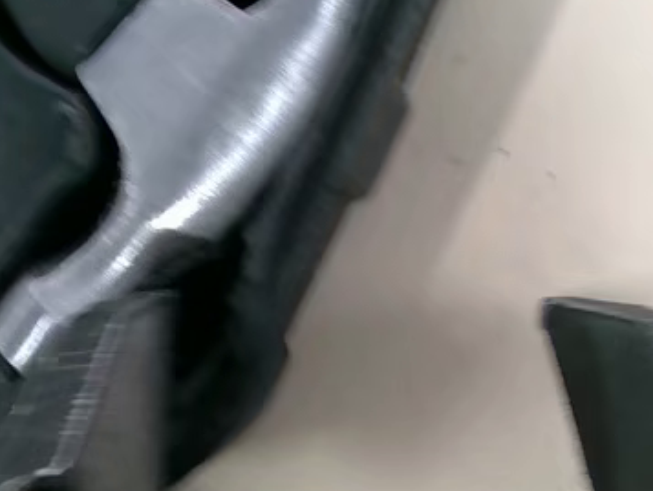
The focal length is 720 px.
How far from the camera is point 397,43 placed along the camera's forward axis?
10.3 centimetres

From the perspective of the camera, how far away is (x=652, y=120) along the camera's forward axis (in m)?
0.114

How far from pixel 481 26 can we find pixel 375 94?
30 millimetres

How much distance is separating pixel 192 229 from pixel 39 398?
0.038m

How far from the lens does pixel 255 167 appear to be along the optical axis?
0.100m

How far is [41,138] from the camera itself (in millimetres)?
111

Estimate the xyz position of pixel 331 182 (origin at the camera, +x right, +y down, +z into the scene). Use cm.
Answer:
(0.1, -0.9, 10.3)

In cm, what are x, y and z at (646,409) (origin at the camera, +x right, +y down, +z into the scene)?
(3.6, 1.8, 7.9)

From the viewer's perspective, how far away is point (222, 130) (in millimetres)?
101

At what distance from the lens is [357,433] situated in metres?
0.118

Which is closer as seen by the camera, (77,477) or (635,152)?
(77,477)

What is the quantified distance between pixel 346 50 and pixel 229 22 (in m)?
0.017

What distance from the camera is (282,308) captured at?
0.345ft

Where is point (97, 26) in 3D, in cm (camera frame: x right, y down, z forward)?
(-3.4, -3.3, 11.0)

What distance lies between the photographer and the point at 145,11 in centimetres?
10.9

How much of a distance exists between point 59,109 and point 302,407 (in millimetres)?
61

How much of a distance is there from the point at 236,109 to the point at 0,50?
0.141ft

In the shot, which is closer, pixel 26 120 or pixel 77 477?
pixel 77 477

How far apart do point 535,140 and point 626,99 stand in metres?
0.015

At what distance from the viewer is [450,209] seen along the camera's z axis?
0.119 metres
